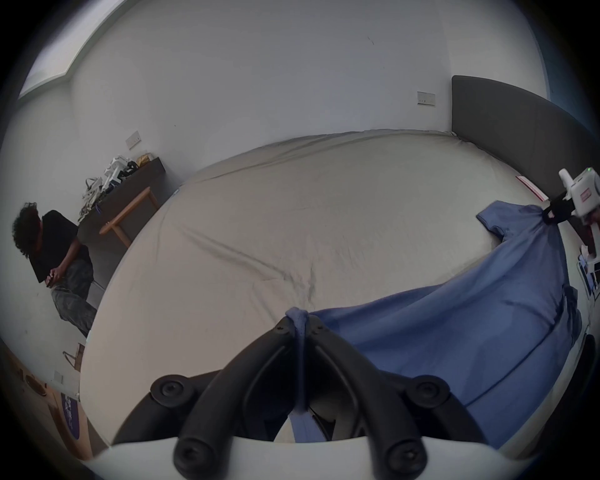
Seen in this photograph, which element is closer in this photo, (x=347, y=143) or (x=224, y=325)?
(x=224, y=325)

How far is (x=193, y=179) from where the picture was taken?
3.089 ft

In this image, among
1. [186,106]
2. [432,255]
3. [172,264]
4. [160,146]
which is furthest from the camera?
[160,146]

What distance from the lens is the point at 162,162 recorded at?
3.328 feet

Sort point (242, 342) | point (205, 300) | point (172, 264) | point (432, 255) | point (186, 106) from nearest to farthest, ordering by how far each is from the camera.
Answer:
point (242, 342), point (432, 255), point (205, 300), point (172, 264), point (186, 106)

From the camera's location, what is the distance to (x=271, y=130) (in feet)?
3.214

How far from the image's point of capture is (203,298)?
30.2 cm

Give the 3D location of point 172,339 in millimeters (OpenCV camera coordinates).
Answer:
(-239, 186, 241)

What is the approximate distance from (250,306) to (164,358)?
206mm

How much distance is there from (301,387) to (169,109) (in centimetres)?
148.2

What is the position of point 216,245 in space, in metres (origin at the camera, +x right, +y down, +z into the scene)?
(-0.209, 0.011, 0.411)

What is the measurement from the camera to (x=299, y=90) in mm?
810

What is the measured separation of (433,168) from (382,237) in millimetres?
443

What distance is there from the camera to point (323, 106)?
34.80 inches

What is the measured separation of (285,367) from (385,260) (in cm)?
26.7

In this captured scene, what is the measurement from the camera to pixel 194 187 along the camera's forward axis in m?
0.815

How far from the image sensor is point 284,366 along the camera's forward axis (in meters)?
0.073

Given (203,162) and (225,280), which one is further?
(203,162)

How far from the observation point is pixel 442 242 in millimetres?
279

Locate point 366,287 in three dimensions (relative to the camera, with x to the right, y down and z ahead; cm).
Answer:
(10.3, 7.3, 26.0)

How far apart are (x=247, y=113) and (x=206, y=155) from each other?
1.355 feet

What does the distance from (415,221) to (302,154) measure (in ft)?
2.041

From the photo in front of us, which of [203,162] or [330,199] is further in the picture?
[203,162]
